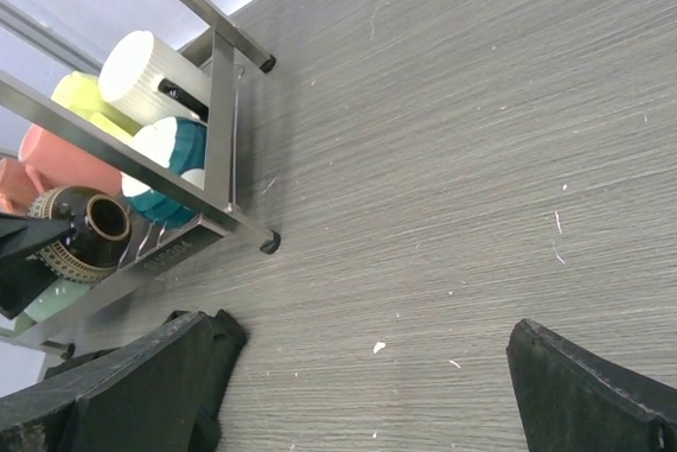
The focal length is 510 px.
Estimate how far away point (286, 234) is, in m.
0.492
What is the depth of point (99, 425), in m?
0.089
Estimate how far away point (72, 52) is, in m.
0.872
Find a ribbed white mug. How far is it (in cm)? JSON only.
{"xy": [145, 61], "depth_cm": 49.6}
